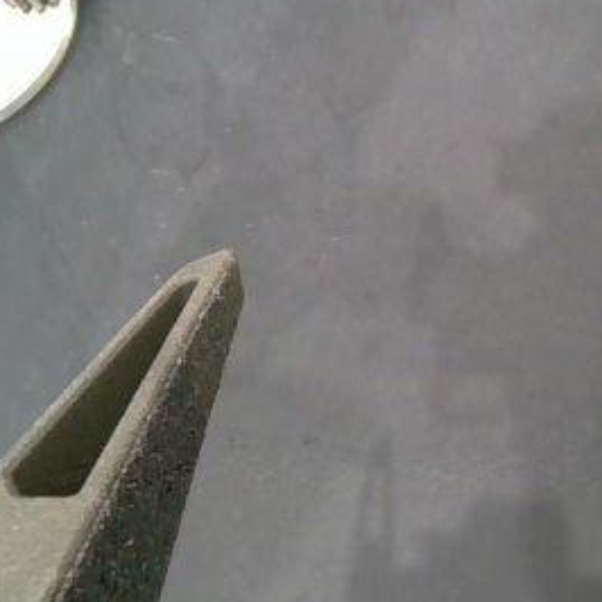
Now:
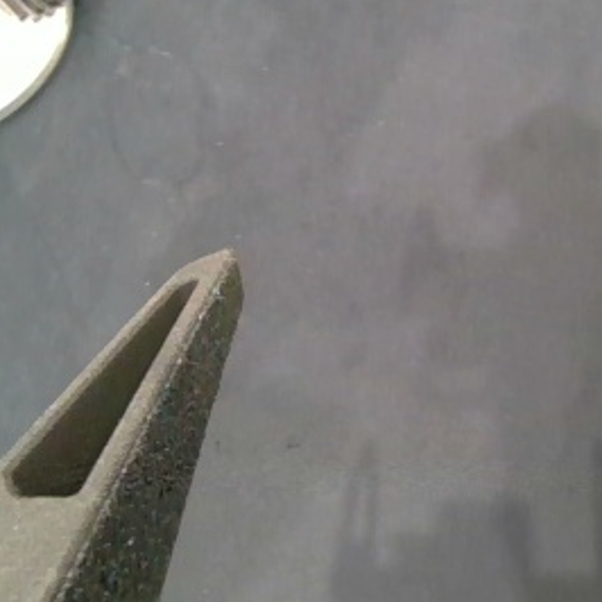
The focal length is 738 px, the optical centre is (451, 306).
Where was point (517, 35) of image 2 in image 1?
[533, 6]
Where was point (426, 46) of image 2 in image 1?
[439, 22]
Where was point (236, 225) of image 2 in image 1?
[246, 213]
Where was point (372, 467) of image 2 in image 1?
[392, 461]
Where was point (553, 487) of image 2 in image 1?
[584, 478]
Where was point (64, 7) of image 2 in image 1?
out of view
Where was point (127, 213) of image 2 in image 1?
[135, 204]
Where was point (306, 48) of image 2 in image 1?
[315, 29]
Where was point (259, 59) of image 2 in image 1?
[266, 42]
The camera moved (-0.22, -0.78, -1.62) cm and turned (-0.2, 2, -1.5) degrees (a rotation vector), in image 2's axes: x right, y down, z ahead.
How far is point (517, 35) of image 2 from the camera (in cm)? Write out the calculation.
In image 1: (533, 6)
Lens distortion: small
Without the rotation = (533, 6) rotated by (0.2, -2, 1.5) degrees = (515, 6)
Shift in y = 6 - 35 = -29 px
Pixels from centre = 6 - 306 = -300 px
Depth = (focal length * move down - pixels from centre * move ahead) / shift = (738 * (-0.78) - (-300) * (-1.62)) / (-29) = (-575.64 - 486) / (-29) = -1061.64 / (-29) = 36.6 cm
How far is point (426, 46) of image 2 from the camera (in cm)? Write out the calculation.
In image 1: (439, 22)
Lens distortion: small
Without the rotation = (439, 22) rotated by (0.2, -2, 1.5) degrees = (421, 18)
Shift in y = 18 - 46 = -28 px
Pixels from centre = 18 - 306 = -288 px
Depth = (focal length * move down - pixels from centre * move ahead) / shift = (738 * (-0.78) - (-288) * (-1.62)) / (-28) = (-575.64 - 466.56) / (-28) = -1042.2 / (-28) = 37.2 cm
